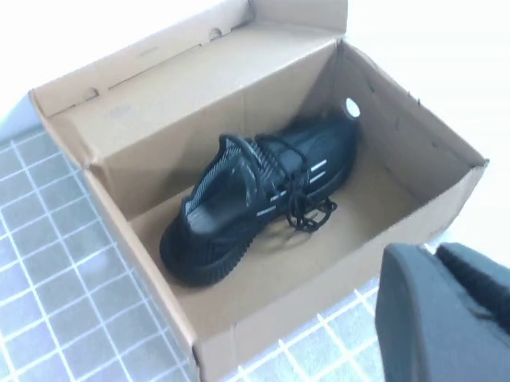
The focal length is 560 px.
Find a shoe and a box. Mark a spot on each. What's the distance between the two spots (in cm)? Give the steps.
Shoe: at (285, 173), depth ≈ 58.7 cm
Box: at (139, 116), depth ≈ 60.1 cm
Offset in the image plane ≈ 16.7 cm
Depth offset = 60.1 − 58.7 = 1.4 cm
Straight-line distance = √(offset in the image plane² + depth offset²) = √(16.7² + 1.4²) = 16.8 cm
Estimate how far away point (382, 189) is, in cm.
64.1
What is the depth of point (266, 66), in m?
0.609
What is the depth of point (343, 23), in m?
0.604
